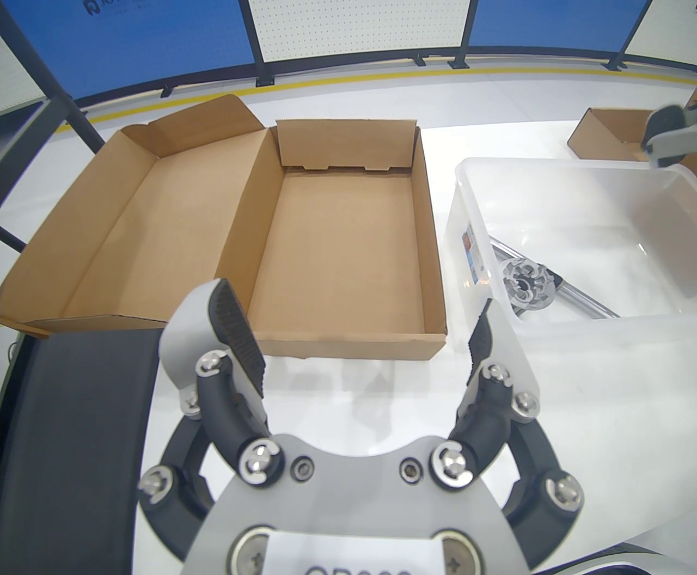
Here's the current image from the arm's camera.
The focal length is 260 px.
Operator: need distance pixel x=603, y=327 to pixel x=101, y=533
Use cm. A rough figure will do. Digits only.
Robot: 47
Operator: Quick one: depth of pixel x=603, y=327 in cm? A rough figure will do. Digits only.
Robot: 19
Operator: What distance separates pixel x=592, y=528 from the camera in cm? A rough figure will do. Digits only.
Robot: 19
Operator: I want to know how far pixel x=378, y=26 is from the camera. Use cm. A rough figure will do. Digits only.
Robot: 133
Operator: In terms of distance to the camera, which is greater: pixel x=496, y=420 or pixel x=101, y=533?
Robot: pixel x=101, y=533
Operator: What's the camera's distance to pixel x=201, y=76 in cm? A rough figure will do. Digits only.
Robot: 133
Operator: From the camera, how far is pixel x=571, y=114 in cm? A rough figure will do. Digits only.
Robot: 124
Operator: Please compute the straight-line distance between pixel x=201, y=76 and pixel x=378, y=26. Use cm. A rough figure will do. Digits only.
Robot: 99
